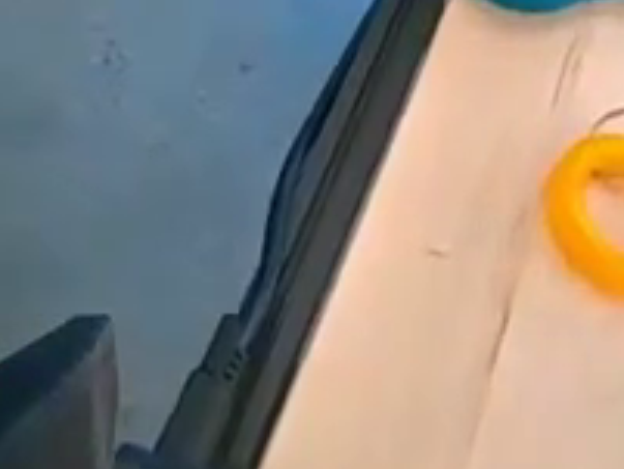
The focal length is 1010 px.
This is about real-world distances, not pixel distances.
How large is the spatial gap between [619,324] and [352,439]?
0.088 metres

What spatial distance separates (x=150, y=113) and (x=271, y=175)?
0.187 meters

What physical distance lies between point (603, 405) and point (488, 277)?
0.159 ft

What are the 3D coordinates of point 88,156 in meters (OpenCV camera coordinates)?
(-0.291, -0.102, 1.311)

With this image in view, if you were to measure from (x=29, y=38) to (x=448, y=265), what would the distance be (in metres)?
1.206

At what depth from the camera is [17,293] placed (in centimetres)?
120.9

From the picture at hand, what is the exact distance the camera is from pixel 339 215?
30.7cm

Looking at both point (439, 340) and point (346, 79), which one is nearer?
point (439, 340)

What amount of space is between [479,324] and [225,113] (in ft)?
3.603

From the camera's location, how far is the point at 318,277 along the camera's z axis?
29.7 centimetres

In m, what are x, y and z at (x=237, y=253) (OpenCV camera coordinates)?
(-0.093, 0.022, 1.264)

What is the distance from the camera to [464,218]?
313 mm

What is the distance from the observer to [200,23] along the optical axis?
4.706 ft

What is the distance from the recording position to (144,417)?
115.0 centimetres

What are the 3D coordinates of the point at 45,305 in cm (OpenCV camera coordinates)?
(-31.6, 8.3, 120.3)

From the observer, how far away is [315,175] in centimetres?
31.5

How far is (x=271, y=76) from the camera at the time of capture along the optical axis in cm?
140.1

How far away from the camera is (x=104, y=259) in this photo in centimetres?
124.1

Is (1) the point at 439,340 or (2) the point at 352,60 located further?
(2) the point at 352,60

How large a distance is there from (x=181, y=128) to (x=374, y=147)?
3.433ft
